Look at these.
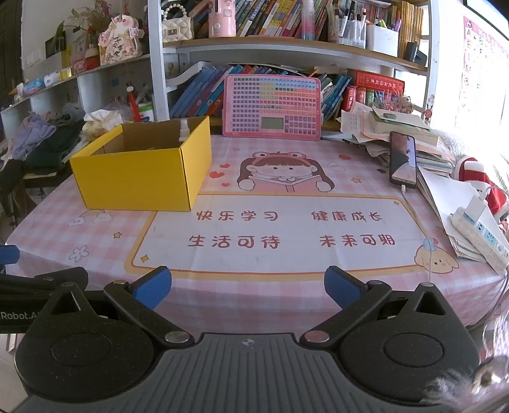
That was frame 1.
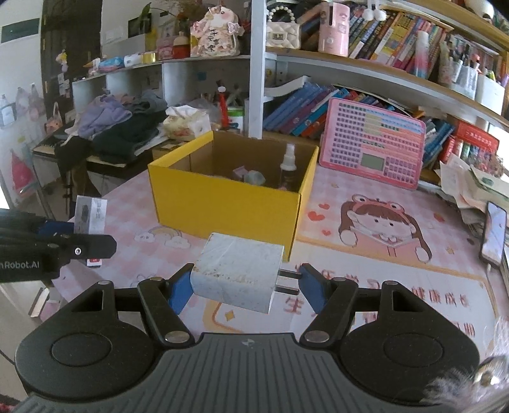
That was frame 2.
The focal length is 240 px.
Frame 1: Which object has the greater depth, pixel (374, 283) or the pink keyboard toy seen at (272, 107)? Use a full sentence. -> Of pixel (374, 283) and the pink keyboard toy seen at (272, 107), the one farther from the camera is the pink keyboard toy seen at (272, 107).
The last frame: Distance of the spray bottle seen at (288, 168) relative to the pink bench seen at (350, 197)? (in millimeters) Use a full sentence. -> In the real scene, the pink bench seen at (350, 197) and the spray bottle seen at (288, 168) are separated by 186 mm, point to point.
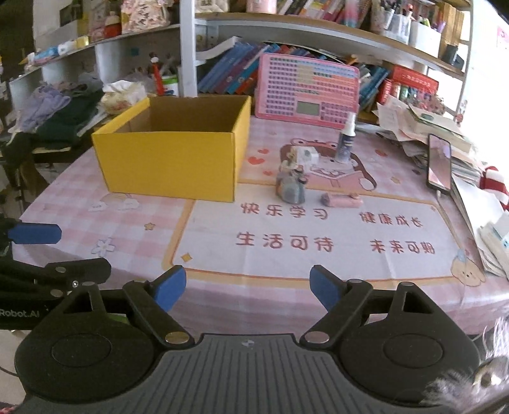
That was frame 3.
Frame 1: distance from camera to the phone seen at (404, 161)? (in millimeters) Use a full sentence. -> The distance between the lens and the phone seen at (404, 161) is 483 mm.
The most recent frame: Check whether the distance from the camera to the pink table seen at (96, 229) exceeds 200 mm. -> yes
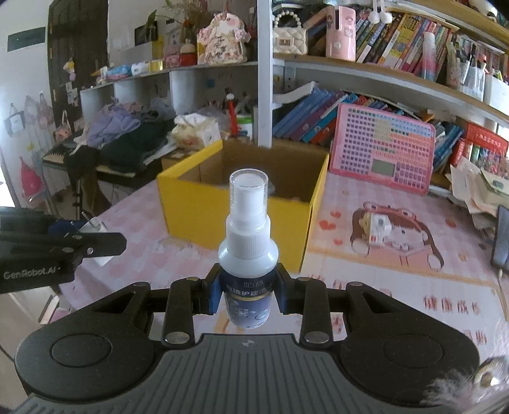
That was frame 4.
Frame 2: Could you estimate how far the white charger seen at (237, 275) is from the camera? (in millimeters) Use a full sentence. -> The photo places the white charger seen at (237, 275) at a depth of 121 mm.
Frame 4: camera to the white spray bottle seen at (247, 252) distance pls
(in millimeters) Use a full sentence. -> The white spray bottle seen at (247, 252) lies at roughly 104 mm from the camera.
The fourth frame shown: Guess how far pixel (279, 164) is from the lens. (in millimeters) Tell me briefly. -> Along the camera's viewing axis, pixel (279, 164) is 484 mm out.
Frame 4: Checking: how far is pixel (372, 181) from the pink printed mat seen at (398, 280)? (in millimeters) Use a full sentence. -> Pixel (372, 181) and the pink printed mat seen at (398, 280) are 371 mm apart.
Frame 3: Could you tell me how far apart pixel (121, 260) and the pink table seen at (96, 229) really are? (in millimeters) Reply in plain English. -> Straight-line distance, pixel (121, 260) to the pink table seen at (96, 229): 88 mm.
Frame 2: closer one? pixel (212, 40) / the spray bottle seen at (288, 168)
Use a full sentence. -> Weighing pixel (212, 40) against the spray bottle seen at (288, 168) for camera distance, the nearer is the spray bottle seen at (288, 168).
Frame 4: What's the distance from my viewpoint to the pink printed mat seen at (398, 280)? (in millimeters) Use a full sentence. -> The pink printed mat seen at (398, 280) is at a depth of 312 mm.
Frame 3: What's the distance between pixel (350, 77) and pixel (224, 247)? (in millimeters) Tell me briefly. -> Pixel (350, 77) and pixel (224, 247) sit about 652 mm from each other.
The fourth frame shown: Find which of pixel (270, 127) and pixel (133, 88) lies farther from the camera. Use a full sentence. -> Of pixel (270, 127) and pixel (133, 88), the one sitting further away is pixel (133, 88).
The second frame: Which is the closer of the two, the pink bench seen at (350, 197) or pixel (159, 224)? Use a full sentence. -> Comparing the pink bench seen at (350, 197) and pixel (159, 224), the smaller distance from the camera belongs to pixel (159, 224).
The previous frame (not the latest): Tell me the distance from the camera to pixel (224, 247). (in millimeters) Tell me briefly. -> Measured from the camera, pixel (224, 247) is 309 mm away.
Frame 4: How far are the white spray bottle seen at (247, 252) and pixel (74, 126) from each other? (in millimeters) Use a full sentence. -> Going straight from the white spray bottle seen at (247, 252) to pixel (74, 126) covers 2323 mm.
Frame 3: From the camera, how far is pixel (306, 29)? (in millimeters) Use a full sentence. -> From where the picture was taken, pixel (306, 29) is about 591 mm away.
